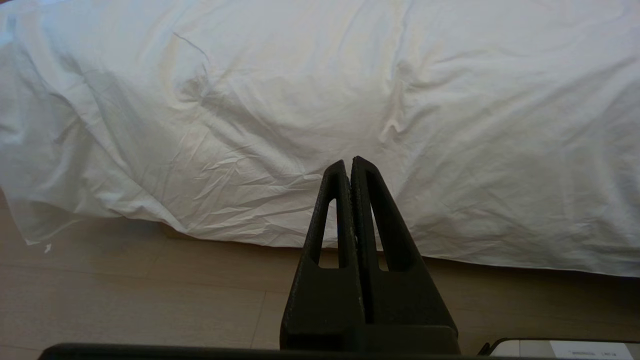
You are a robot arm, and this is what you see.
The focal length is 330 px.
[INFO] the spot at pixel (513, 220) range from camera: 49 centimeters
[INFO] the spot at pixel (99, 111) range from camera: 55 centimeters
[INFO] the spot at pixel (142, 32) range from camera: 55 centimeters
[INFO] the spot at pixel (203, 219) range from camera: 60 centimeters
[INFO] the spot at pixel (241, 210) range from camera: 58 centimeters
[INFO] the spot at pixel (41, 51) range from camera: 55 centimeters
